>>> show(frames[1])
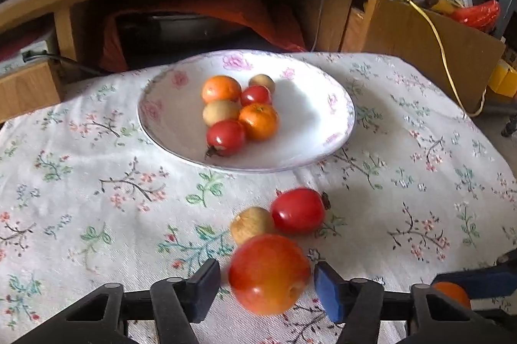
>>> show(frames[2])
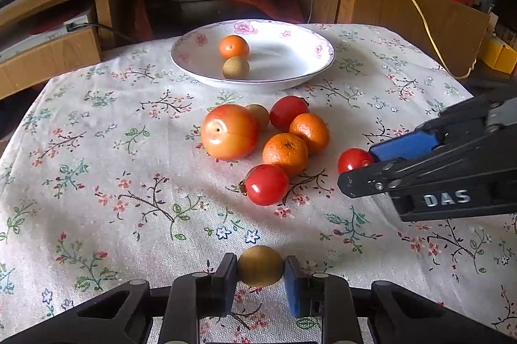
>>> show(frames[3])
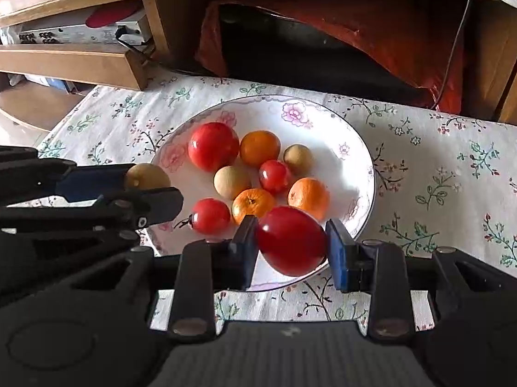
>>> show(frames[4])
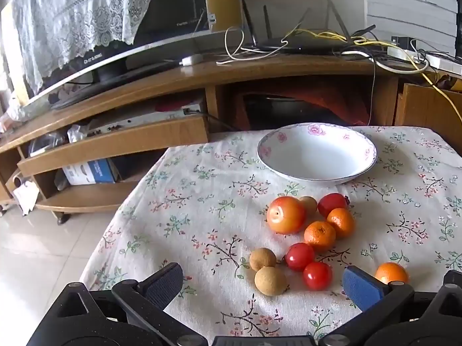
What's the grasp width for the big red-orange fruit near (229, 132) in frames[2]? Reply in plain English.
0.043 m or so.
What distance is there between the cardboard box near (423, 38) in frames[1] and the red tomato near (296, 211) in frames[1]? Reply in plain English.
About 0.419 m.
